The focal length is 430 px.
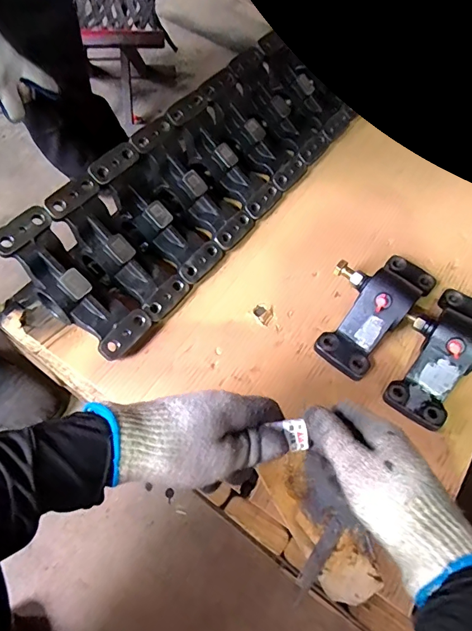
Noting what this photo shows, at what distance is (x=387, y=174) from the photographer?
2.655 feet

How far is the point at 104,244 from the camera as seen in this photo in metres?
0.625

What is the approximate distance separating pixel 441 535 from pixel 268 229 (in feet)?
1.785

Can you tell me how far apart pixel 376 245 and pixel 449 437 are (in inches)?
12.67

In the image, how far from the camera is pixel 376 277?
58.9 centimetres

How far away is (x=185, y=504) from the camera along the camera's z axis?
629 mm

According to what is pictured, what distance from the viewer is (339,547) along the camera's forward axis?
0.495 metres

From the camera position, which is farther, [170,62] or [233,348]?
[170,62]

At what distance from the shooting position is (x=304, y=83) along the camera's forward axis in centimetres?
81.8

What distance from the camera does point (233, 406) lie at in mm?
342

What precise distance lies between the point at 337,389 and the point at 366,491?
1.008 feet

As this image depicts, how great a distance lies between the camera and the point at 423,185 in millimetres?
795

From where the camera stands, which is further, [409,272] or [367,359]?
[409,272]

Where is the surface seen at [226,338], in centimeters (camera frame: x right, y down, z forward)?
(-1.4, 3.3, 63.6)

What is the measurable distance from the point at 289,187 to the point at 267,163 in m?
0.056

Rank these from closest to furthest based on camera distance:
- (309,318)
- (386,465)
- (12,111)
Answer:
(386,465) → (12,111) → (309,318)

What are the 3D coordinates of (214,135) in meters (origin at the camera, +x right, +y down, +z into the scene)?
(-0.037, -0.309, 0.745)

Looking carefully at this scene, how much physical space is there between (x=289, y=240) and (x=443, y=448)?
0.383 meters

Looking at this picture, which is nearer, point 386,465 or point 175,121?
point 386,465

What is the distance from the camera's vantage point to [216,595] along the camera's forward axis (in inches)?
23.09

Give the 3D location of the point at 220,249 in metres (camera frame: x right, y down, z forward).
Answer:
(-0.025, -0.104, 0.690)

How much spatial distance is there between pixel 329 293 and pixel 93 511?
475 millimetres

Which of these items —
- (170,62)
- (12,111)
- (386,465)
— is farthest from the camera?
(170,62)
